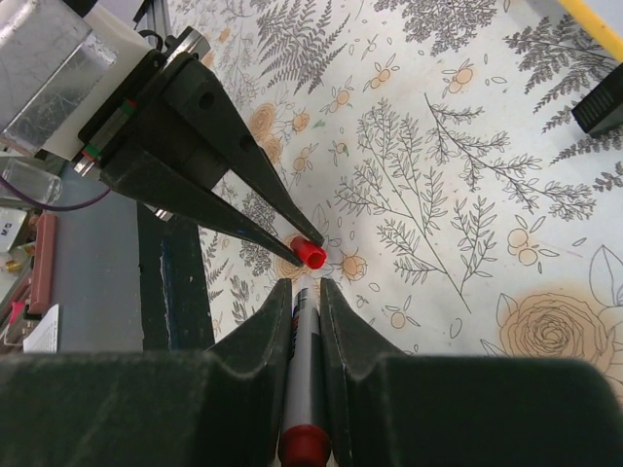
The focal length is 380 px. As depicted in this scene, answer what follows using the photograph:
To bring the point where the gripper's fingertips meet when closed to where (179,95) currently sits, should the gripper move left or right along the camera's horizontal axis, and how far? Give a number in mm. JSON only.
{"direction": "left", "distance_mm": 53}

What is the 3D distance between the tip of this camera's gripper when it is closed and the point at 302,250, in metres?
0.072

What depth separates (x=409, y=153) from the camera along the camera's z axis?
0.240 m

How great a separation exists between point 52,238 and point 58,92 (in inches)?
31.10

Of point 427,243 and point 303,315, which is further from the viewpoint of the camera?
point 427,243

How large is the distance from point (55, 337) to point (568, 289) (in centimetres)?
69.5

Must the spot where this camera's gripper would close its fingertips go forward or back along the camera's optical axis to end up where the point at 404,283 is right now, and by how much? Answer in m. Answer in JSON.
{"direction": "forward", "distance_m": 0.072}

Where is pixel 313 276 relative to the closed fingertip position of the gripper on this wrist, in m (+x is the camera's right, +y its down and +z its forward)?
(0.003, 0.008, 0.121)

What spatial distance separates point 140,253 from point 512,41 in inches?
17.10

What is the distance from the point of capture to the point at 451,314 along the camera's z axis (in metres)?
0.199

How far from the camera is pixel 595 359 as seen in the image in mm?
156

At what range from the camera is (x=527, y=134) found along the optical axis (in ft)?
0.638

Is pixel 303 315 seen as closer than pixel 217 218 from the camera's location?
Yes

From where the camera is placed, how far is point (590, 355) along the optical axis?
6.18 inches

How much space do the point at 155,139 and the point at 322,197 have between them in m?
0.137

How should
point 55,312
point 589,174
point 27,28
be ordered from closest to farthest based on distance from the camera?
point 27,28
point 589,174
point 55,312

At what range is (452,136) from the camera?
0.223m

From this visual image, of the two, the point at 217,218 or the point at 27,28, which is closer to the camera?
the point at 27,28

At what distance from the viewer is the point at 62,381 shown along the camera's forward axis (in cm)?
3.3

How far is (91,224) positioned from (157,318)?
315mm

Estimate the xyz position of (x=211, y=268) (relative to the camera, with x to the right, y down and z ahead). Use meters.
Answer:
(-0.093, 0.028, 0.357)

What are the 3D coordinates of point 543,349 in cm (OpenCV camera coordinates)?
(10.3, 5.0, 16.8)

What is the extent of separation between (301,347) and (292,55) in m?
0.315

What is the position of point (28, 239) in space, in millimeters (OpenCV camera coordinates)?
(-1551, 11, 2071)

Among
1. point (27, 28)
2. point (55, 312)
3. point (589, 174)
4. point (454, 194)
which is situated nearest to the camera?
point (27, 28)

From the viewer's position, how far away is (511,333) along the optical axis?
17.9 cm

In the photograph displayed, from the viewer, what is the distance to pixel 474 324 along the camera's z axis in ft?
0.625
